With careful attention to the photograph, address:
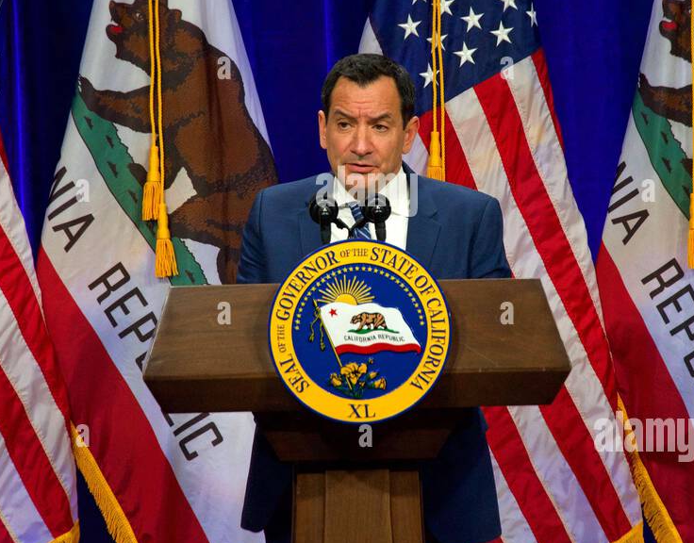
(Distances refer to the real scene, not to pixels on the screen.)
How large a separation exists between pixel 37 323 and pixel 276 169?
822 millimetres

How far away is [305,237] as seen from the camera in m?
2.44

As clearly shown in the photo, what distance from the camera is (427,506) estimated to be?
94.0 inches

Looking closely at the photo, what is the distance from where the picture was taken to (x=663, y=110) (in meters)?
3.83

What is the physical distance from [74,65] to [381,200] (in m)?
2.18

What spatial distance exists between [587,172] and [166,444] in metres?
1.51

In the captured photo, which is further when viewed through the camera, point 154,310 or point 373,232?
point 154,310

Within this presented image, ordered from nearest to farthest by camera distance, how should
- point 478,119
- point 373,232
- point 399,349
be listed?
point 399,349 → point 373,232 → point 478,119

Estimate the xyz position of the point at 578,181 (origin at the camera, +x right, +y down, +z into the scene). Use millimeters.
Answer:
(711, -277, 4156)

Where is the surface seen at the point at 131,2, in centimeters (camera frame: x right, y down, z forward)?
(-62, -77, 388)

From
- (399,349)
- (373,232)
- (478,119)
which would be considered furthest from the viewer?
(478,119)

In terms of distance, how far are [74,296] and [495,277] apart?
5.92 ft

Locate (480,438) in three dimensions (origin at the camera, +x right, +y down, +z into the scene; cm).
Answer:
(24, 30, 243)

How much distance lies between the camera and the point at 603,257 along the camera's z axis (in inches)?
154

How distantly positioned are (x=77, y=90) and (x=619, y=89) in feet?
5.33

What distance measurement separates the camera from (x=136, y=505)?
3.89 meters

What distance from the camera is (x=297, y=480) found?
6.89 ft

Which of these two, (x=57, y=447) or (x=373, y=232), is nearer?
(x=373, y=232)

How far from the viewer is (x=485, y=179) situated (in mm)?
3850

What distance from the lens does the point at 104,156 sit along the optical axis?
3847 millimetres

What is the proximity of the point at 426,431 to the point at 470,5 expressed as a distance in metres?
2.08

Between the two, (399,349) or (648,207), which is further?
(648,207)

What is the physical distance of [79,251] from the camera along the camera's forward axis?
3.86 metres
